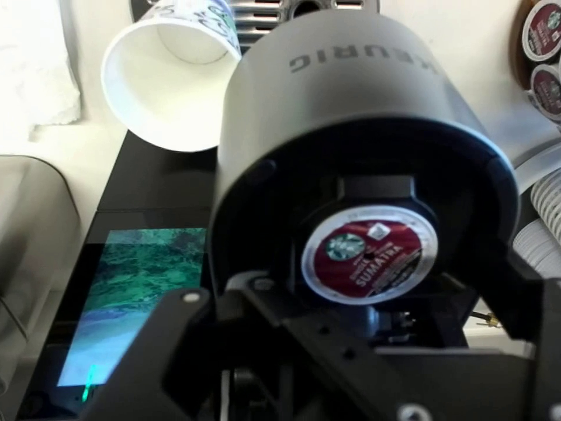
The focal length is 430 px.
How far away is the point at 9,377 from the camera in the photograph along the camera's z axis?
39.7 cm

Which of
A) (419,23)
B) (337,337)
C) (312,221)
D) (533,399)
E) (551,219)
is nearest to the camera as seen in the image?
(533,399)

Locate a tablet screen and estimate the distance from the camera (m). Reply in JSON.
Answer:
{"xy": [127, 309], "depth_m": 0.219}

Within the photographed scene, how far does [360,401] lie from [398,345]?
0.134 meters

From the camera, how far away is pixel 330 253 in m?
0.157

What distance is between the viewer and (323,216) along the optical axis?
14.9 cm

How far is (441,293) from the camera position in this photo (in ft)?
0.638

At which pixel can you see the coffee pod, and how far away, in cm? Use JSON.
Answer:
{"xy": [369, 255], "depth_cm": 16.0}

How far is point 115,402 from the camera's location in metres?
0.081

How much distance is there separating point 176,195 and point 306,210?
0.147 meters

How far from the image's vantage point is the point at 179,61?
35.7 cm

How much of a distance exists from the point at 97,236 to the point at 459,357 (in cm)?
21.6

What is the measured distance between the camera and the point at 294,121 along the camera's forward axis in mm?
138

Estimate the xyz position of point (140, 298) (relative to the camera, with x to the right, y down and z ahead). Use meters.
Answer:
(-0.071, 0.045, 0.224)

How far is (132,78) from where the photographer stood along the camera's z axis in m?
0.285

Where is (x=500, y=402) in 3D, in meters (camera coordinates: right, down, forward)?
(0.042, 0.037, 0.080)

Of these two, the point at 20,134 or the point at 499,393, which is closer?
the point at 499,393

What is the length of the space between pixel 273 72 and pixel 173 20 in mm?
105

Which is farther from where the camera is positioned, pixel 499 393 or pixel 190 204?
pixel 190 204
